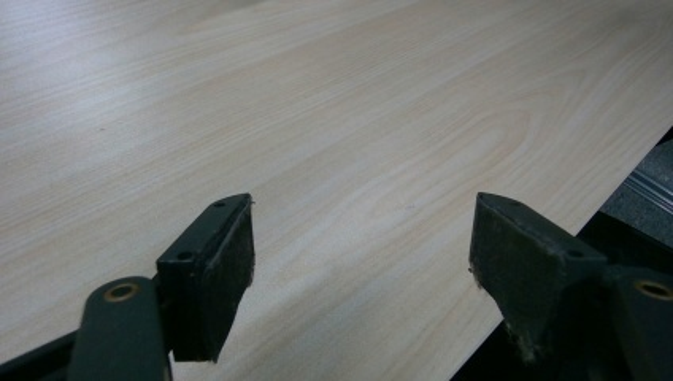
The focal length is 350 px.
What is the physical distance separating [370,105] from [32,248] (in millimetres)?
169

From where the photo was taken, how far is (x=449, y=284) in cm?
14.2

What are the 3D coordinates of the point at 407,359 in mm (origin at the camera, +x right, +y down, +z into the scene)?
(25, 61, 124)

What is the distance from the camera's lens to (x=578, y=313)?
6.5 centimetres

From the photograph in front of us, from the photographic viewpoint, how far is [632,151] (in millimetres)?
202

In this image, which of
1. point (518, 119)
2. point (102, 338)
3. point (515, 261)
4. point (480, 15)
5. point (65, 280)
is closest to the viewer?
point (102, 338)

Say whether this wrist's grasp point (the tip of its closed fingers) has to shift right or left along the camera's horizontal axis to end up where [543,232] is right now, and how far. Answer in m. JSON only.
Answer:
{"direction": "right", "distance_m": 0.035}

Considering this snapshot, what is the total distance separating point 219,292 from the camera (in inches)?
2.91

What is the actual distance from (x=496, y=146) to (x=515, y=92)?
0.06 meters

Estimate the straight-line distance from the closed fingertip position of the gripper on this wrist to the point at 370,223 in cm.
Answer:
4.3

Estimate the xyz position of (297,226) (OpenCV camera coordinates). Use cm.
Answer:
(-1.7, 1.5, 15.0)

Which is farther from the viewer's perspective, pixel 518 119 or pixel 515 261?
pixel 518 119

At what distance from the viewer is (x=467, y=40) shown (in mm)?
253

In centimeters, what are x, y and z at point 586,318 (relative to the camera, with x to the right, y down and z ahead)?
(4.8, 2.4, 6.5)

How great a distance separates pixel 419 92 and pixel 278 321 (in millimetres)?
156

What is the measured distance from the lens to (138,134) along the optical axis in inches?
6.71

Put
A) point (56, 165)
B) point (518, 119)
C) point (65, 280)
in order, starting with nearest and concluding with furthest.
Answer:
point (65, 280), point (56, 165), point (518, 119)

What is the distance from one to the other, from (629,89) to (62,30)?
0.38 meters

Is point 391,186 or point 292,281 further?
point 391,186

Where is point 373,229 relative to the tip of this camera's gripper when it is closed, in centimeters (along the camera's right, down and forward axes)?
(0.7, 1.0, 4.0)

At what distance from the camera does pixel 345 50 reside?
9.04 inches

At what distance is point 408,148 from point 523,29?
0.573 feet

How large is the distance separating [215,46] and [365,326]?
189mm

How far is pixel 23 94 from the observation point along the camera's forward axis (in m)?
0.18

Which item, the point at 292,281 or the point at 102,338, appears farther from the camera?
the point at 292,281

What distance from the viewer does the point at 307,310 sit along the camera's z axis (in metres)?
0.13

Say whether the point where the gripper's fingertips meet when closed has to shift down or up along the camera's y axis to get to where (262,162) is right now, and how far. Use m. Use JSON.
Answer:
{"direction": "up", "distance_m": 0.021}
